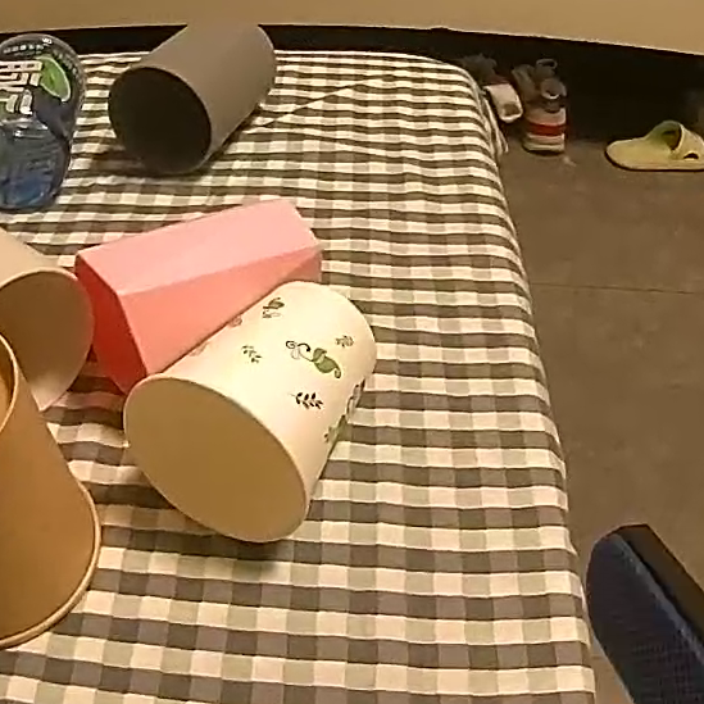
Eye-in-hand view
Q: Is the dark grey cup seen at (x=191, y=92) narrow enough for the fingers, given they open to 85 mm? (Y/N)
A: Y
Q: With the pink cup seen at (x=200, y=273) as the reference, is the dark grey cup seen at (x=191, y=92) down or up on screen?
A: up
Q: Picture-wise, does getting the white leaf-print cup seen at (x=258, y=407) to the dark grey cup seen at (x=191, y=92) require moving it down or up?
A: up
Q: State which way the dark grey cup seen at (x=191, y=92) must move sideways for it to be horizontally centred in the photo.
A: right
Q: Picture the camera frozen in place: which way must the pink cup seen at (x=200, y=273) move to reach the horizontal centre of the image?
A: right
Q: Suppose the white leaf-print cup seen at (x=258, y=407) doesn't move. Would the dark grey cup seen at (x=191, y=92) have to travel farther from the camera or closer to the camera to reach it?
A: closer
